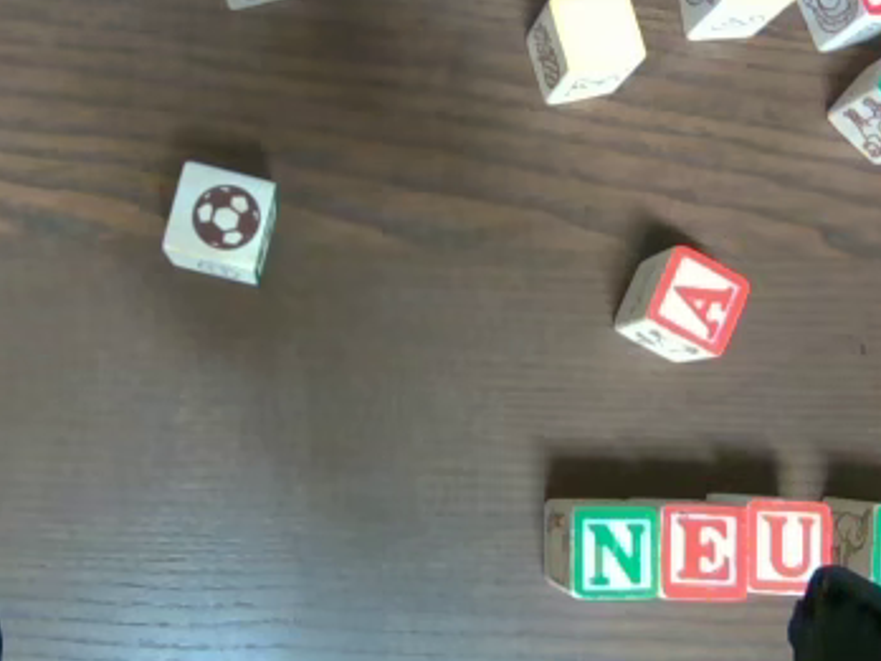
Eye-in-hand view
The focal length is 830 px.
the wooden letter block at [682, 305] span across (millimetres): 36
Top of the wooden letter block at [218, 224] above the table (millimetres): 32
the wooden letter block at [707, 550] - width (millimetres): 30
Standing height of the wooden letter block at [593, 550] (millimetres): 30
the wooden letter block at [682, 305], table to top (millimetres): 31
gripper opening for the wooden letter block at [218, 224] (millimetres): 32
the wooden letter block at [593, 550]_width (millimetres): 36
